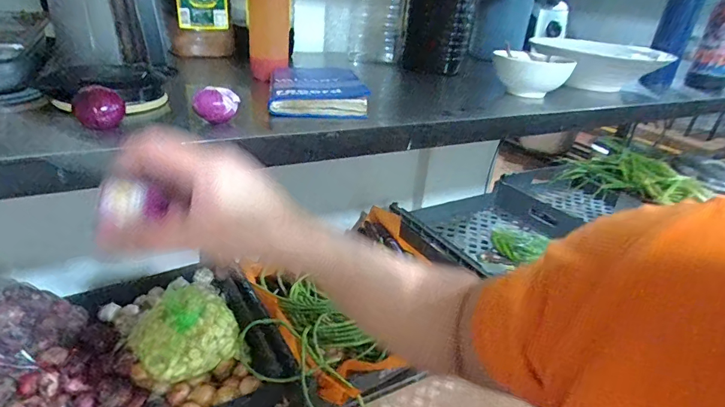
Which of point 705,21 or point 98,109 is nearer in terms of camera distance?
point 98,109

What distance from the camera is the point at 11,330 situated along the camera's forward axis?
791 mm

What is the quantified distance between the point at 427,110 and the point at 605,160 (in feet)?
3.573

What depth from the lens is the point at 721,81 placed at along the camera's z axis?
3.897 feet

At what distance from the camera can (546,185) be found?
1.910 meters

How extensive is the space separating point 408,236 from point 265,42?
730 mm

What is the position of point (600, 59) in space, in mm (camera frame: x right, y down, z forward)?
(485, -293, 849)

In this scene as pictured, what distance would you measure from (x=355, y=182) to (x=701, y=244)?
147.5 centimetres

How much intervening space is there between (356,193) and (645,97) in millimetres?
1009

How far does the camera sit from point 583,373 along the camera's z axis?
0.217 meters

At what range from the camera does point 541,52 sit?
0.905m

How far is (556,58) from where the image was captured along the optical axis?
0.876 metres

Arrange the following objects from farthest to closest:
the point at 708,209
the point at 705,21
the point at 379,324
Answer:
the point at 705,21 → the point at 379,324 → the point at 708,209

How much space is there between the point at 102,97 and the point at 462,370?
470 mm

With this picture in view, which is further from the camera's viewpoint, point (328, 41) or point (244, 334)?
point (328, 41)

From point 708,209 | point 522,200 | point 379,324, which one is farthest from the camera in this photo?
point 522,200

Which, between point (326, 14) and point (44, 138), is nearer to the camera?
point (44, 138)

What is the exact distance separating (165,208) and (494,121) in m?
0.522

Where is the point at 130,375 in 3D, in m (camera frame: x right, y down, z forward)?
(-0.439, 0.327, 0.792)

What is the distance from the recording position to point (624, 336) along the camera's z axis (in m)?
0.201

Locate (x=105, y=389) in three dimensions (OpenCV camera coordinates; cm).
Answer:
(-46.2, 33.4, 74.9)

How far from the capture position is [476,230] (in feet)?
5.113

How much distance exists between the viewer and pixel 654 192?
1572mm
